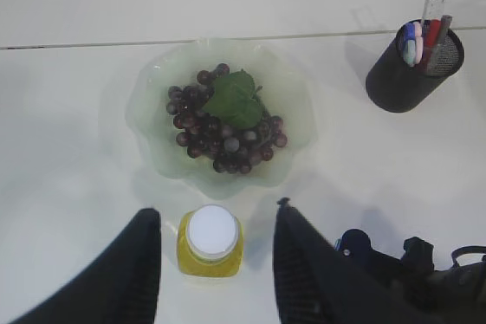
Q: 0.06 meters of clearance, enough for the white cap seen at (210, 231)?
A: yes
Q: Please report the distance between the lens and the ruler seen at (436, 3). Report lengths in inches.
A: 20.0
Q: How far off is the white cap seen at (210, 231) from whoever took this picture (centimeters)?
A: 32.6
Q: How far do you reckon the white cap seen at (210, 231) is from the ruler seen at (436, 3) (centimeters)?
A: 39.5
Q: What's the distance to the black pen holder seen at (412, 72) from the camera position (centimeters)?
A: 51.1
